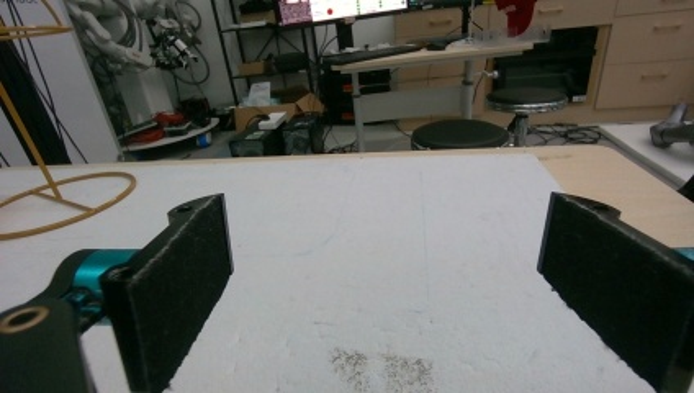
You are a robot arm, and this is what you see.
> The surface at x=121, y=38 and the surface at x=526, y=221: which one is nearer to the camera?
It looks like the surface at x=526, y=221 is nearer.
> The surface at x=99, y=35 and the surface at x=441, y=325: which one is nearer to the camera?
It looks like the surface at x=441, y=325 is nearer.
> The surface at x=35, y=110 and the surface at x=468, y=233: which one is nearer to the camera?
It looks like the surface at x=468, y=233 is nearer.
